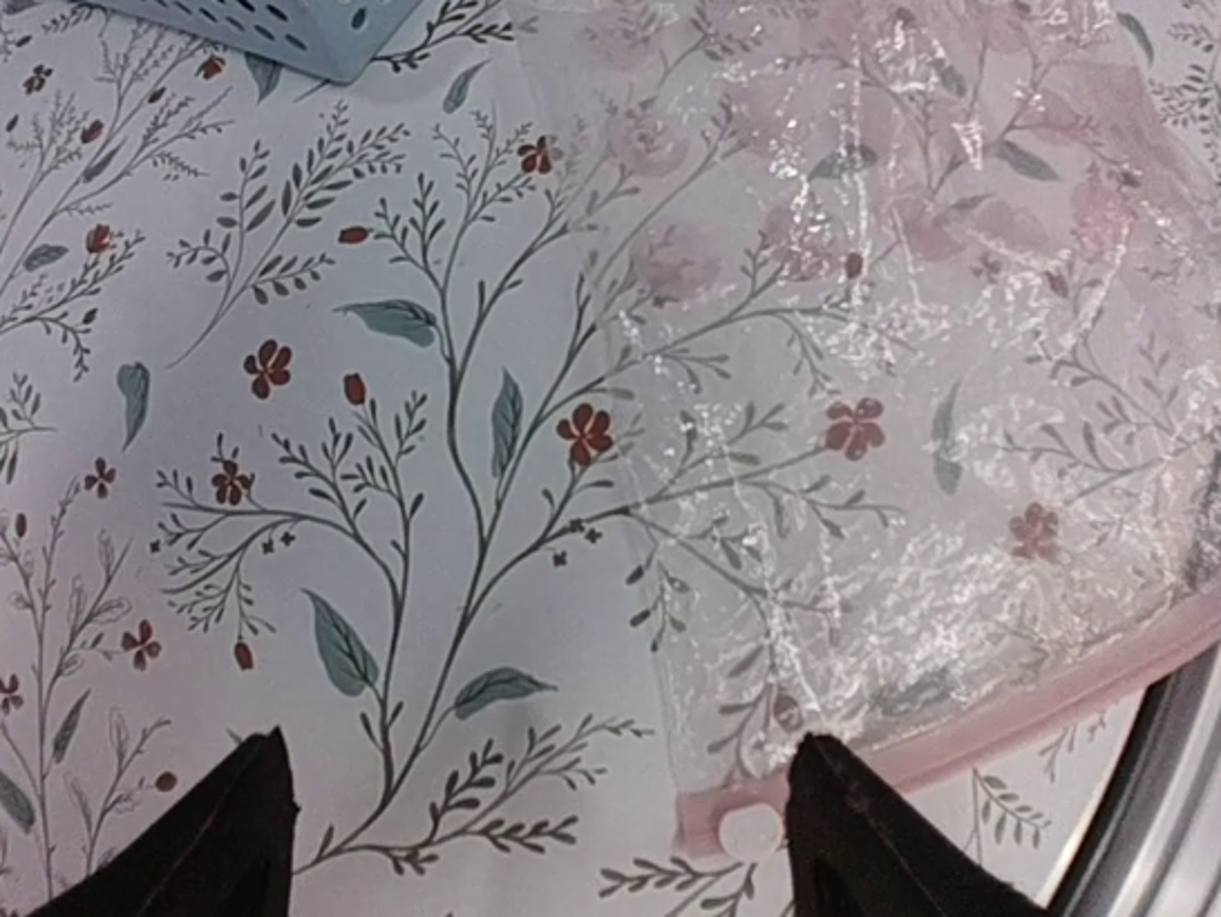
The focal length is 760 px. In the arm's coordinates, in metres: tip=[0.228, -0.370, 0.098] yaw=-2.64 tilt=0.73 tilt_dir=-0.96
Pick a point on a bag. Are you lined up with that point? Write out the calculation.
Bag: at (924, 294)
Where the gripper would land, going straight down: (576, 696)
Offset right in the picture ≈ 0.103 m
Offset up in the picture ≈ 0.108 m
Picture right, in the arm's axes = (cos(yaw), sin(yaw)) = (cos(-2.64), sin(-2.64)) = (-0.877, -0.481)
Picture up, in the arm's axes = (-sin(yaw), cos(yaw)) = (0.481, -0.877)
Move = offset right * picture right + offset up * picture up = 0.103 * (-0.877, -0.481) + 0.108 * (0.481, -0.877) = (-0.038, -0.144) m
New position = tip + move = (0.228, -0.370) + (-0.038, -0.144) = (0.190, -0.514) m
Distance to move = sqrt((-0.038)^2 + (-0.144)^2) = 0.149 m
Lined up (within 0.02 m)? 0.149 >= 0.02, so no
